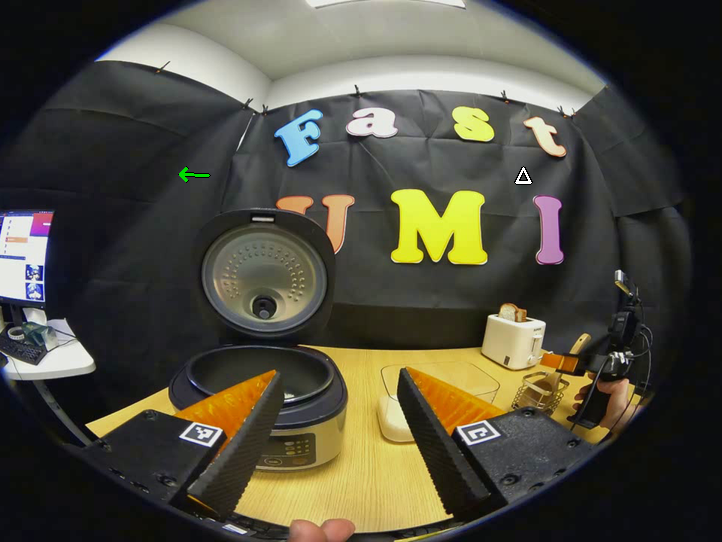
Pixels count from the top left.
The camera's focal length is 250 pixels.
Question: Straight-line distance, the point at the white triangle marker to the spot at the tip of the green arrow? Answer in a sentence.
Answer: That's roughly 130.1 centimetres.

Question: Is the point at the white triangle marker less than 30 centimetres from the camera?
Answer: No

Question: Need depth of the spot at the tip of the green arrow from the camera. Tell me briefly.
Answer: About 66.7 centimetres.

